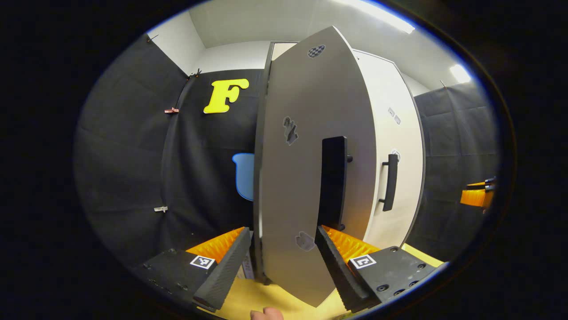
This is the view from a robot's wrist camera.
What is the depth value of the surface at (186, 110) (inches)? 27.5 in
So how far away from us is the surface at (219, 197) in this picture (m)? 0.715 m
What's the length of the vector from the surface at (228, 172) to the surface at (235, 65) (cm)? 94.5 cm
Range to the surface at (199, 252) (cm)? 7.3 cm
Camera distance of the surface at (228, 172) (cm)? 74.7 cm
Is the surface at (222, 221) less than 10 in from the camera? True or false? False
